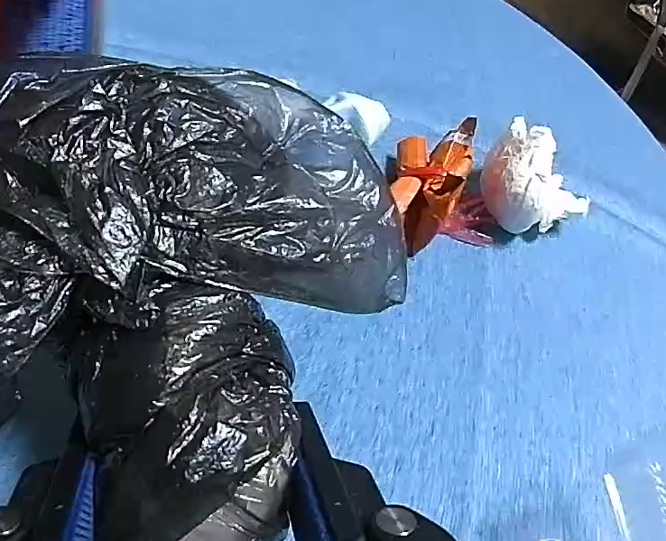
<question>Camera distance of the surface at (545,354)? [centimetres] A rough figure will do. Use a full sentence.</question>
<answer>The depth of the surface at (545,354) is 24 cm.</answer>
<question>Looking at this photo, what's the depth of the surface at (257,282)? [centimetres] A rough figure will do. Use a full sentence.</question>
<answer>In camera coordinates, the surface at (257,282) has a depth of 10 cm.</answer>
<question>whether the surface at (88,536) is farther from the viewer than the surface at (148,3)</question>
<answer>Nope</answer>
<question>For this image, determine the depth of the surface at (178,136). [centimetres] A rough figure will do. Use a full sentence.</question>
<answer>The camera's distance to the surface at (178,136) comes out to 10 cm.</answer>
<question>farther from camera: the surface at (644,169) than the surface at (381,431)?</question>
<answer>Yep</answer>
